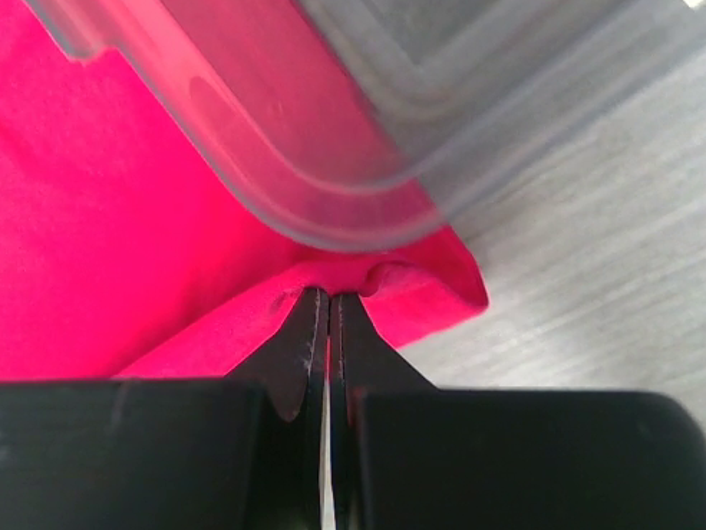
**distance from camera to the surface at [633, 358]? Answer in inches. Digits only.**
8.5

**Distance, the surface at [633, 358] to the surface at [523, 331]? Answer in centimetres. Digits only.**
4.1

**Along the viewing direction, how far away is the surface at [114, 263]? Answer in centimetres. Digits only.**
29.5

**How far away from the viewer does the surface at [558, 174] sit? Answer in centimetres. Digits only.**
20.4

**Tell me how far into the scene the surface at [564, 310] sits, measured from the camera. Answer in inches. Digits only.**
8.6

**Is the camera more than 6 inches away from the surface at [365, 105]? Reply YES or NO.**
YES

